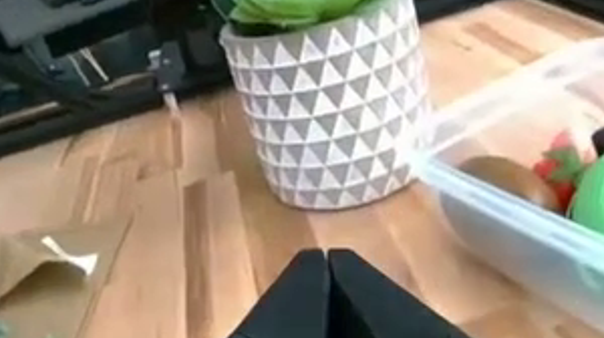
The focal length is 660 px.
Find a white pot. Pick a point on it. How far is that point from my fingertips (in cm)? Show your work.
Where the fingertips would meet: pixel (332, 275), depth ≈ 10.9 cm
White pot: pixel (331, 79), depth ≈ 39.6 cm
Ahead = object depth - fingertip depth = 39.6 - 10.9 = 28.7 cm
Right of the fingertips ≈ 2.7 cm
Down from the fingertips ≈ -7.0 cm
Distance = √(ahead² + right² + down²) = √(28.7² + 2.7² + (-7.0)²) = 29.7 cm
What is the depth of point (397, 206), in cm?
42.6
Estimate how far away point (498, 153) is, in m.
0.39
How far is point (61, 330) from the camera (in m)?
0.40
